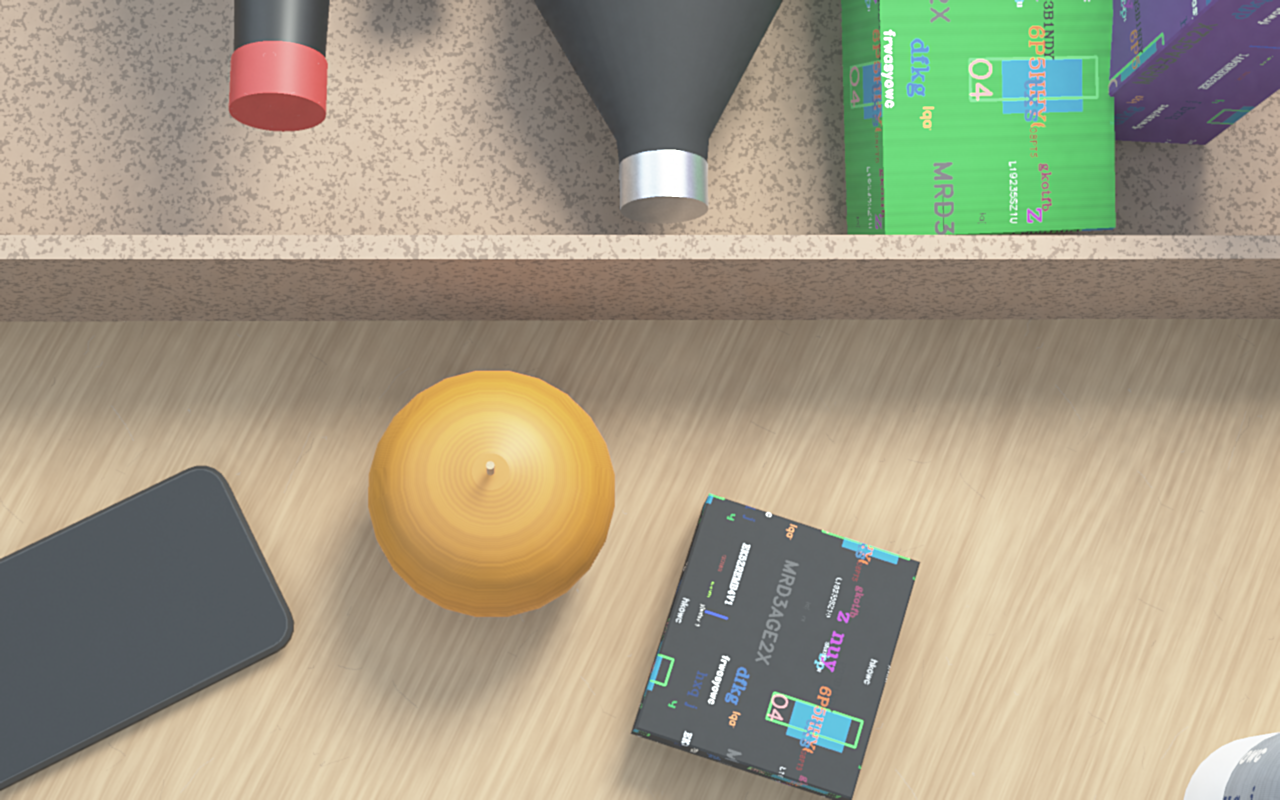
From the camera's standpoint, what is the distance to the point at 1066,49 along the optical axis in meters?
0.69

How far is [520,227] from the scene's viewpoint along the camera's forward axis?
0.72 meters

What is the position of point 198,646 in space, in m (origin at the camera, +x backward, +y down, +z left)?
(-0.674, 0.083, 0.149)

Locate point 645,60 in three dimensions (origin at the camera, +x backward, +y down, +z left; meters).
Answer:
(-0.663, -0.113, -0.002)

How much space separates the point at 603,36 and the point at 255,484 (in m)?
0.20

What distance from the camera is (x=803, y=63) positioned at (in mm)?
740

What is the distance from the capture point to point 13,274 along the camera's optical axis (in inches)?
25.51

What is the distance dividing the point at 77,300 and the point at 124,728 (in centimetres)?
14.6

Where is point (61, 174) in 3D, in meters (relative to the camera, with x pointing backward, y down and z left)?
(-0.713, -0.081, 0.207)

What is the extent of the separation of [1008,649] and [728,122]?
0.706 ft

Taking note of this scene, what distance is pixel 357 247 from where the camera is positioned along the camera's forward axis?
2.097 feet

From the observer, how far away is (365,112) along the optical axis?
0.72 metres

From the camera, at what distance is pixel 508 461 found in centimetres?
62.6

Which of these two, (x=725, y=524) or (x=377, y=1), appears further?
(x=377, y=1)

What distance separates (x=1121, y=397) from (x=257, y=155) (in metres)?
0.32

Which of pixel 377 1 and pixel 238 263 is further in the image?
pixel 377 1

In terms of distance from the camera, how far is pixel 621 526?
2.296ft

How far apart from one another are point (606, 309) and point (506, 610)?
11.9cm

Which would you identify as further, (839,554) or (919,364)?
(919,364)

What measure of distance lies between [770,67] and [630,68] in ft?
0.30

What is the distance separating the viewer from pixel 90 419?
0.70 m
